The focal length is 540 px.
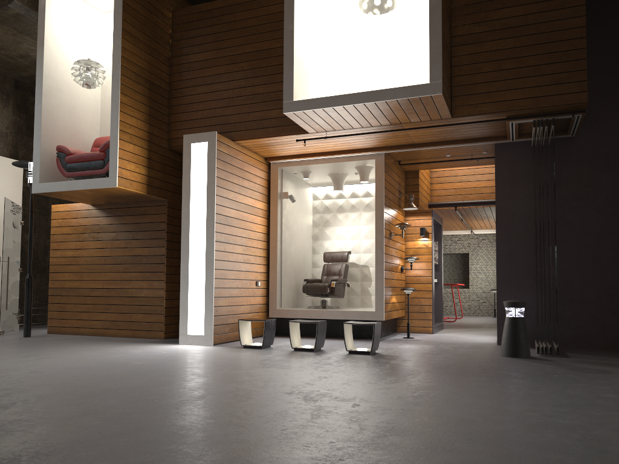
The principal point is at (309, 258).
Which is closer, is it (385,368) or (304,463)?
(304,463)

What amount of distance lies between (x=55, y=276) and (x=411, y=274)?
641 centimetres

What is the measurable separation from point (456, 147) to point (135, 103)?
4.95 m

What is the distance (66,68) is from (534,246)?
762 cm

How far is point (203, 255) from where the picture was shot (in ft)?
25.3

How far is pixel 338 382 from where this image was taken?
4.66m

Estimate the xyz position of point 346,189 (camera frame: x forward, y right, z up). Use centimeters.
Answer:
(1059, 72, 137)

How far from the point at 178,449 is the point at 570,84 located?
6.22m

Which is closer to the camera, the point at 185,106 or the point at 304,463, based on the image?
the point at 304,463

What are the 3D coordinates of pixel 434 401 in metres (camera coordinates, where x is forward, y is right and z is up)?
(3.90, 0.91, -1.04)

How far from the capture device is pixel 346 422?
3263 mm

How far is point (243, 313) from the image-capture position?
846 cm

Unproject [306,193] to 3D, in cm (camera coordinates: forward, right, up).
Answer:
(1050, -7, 128)

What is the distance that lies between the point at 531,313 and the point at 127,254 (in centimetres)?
637

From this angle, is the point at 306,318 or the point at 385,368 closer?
the point at 385,368

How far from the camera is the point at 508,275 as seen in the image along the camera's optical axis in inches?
314

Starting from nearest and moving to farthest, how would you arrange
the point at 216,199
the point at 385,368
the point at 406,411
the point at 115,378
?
the point at 406,411
the point at 115,378
the point at 385,368
the point at 216,199

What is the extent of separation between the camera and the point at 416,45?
804 centimetres

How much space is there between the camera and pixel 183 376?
16.2ft

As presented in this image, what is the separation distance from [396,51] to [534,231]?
133 inches

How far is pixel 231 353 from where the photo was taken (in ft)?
22.1

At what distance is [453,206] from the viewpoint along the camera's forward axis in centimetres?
1093

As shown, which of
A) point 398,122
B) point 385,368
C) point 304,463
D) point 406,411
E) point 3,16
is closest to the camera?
point 304,463
